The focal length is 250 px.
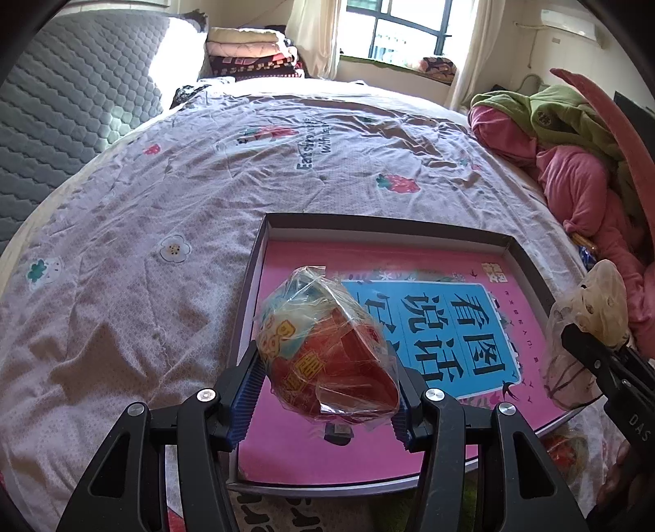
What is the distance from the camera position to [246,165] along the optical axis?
334mm

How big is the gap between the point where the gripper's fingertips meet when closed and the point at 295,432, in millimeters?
62

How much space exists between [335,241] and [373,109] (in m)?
0.610

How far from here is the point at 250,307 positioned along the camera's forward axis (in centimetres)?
18.5

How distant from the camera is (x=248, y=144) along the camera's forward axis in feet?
1.258

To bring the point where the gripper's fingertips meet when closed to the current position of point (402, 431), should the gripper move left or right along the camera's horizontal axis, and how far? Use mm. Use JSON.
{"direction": "right", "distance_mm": 26}

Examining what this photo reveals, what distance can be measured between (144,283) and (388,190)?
1.063ft

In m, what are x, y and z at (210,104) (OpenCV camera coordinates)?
(-0.349, -0.543, 0.578)

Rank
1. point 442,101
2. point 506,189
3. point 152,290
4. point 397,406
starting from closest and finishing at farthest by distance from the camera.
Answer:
point 397,406
point 152,290
point 506,189
point 442,101

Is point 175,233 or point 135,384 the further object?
point 175,233

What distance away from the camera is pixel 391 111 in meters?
0.638

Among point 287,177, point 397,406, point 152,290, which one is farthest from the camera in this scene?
point 287,177

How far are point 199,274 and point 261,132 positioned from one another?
0.360 m

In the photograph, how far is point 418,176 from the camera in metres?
0.386

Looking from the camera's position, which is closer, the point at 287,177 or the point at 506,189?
the point at 287,177

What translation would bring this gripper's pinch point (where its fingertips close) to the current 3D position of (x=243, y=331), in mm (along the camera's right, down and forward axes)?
(-55, 0, 34)

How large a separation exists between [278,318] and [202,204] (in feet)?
0.759

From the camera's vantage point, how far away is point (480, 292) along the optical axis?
8.85 inches

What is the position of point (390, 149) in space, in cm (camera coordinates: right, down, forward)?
(13.3, -26.1, 44.2)

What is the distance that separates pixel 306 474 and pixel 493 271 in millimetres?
274

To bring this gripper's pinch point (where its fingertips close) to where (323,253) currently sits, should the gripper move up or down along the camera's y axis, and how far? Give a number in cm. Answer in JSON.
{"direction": "up", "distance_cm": 6.1}

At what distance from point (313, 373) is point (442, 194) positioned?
379mm

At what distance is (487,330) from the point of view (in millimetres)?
195

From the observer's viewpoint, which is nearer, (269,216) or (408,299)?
(408,299)

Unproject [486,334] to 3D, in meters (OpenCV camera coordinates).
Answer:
(0.147, 0.049, 0.191)

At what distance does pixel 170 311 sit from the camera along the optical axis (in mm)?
181

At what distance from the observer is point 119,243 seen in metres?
0.207
